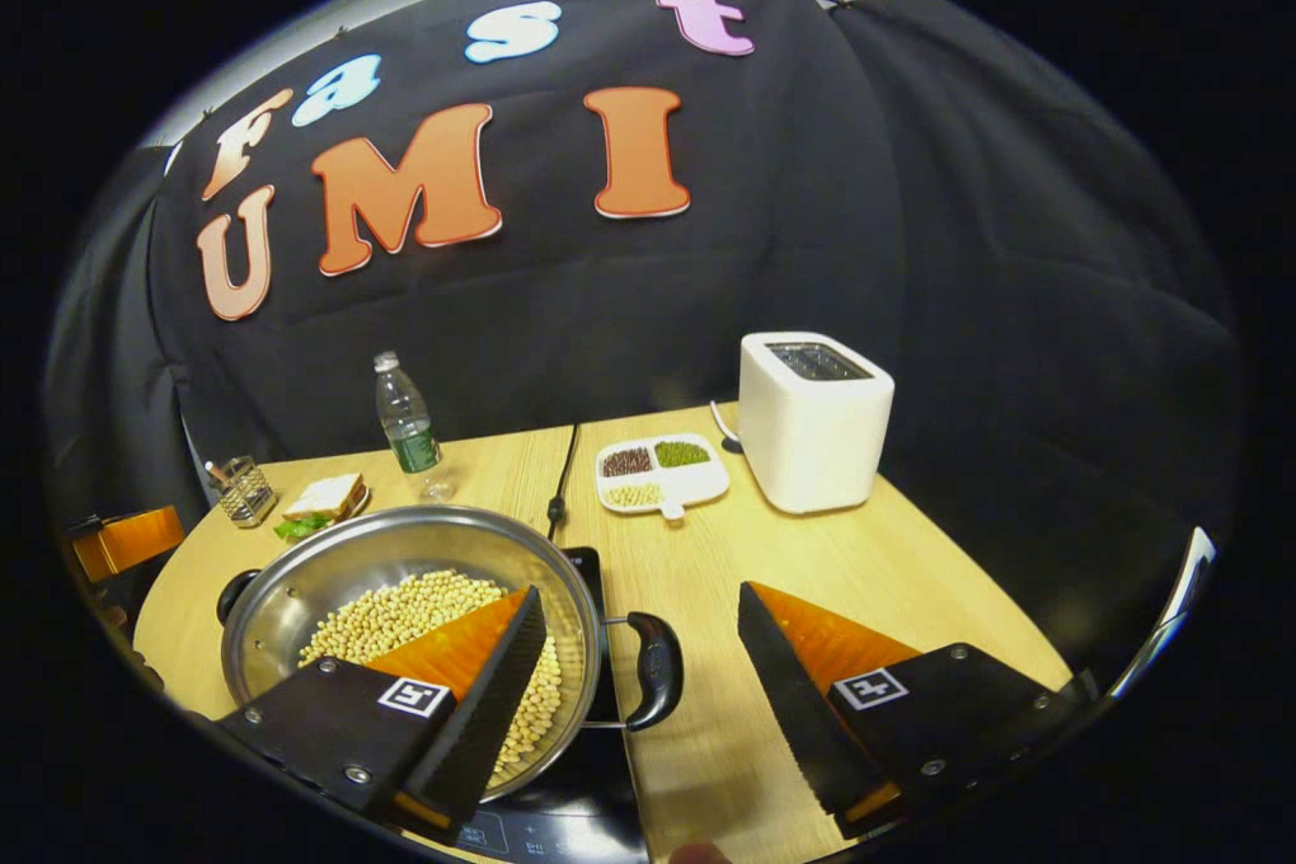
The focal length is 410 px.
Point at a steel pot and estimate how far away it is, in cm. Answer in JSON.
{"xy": [369, 550], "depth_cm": 29.1}
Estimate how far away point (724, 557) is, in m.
0.365
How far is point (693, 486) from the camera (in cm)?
46.7
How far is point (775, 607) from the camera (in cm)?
11.8
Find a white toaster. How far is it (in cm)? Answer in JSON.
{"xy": [815, 391], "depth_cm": 32.8}
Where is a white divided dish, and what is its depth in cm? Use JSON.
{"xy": [690, 484], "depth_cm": 47.0}
